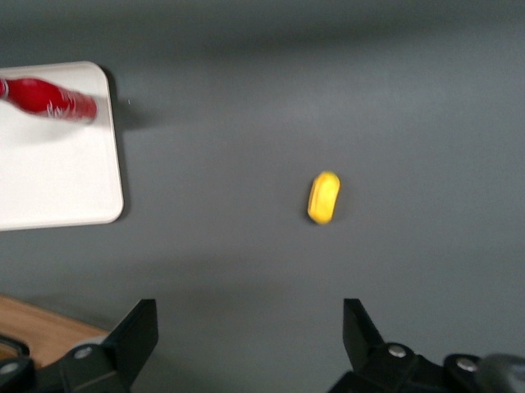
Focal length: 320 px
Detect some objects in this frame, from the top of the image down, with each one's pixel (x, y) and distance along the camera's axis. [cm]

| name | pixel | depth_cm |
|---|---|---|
| red bottle | [37, 97] | 40.5 |
| white tray | [53, 173] | 53.9 |
| yellow object | [326, 187] | 50.3 |

